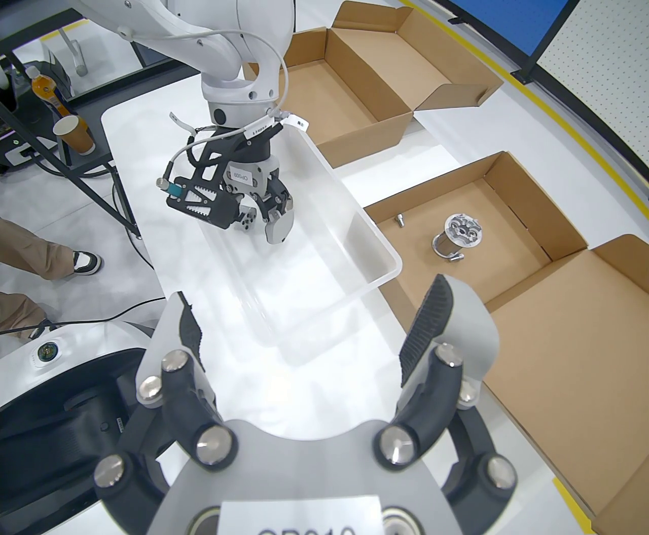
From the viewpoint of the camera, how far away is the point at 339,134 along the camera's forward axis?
0.485 meters

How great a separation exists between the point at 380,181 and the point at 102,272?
108.5 centimetres

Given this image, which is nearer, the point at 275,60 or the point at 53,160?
the point at 275,60

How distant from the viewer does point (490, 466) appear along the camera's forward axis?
0.061m

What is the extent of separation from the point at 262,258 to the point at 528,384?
15.02 inches

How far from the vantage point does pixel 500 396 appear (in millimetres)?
254

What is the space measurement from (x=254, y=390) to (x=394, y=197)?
0.349 metres

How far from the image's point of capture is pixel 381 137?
444 mm

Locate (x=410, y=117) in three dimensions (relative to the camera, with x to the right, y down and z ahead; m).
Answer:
(0.174, -0.274, 0.436)

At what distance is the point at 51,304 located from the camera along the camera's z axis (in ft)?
2.840

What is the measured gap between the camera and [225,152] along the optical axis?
246 millimetres

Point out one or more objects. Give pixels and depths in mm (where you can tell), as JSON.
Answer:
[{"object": "paper cup", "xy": [76, 132], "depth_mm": 617}, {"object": "bottle", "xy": [46, 92]}, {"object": "black cart", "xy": [76, 105], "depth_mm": 718}, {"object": "small bolt", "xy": [400, 220], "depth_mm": 421}]

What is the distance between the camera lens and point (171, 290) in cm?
36.0

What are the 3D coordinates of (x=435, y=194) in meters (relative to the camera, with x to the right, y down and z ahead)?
(0.219, -0.129, 0.440)

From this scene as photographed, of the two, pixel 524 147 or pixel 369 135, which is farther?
pixel 524 147

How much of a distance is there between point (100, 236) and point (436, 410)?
130.7 centimetres

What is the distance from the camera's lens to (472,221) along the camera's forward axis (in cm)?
37.3

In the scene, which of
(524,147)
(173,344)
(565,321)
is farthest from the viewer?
(524,147)
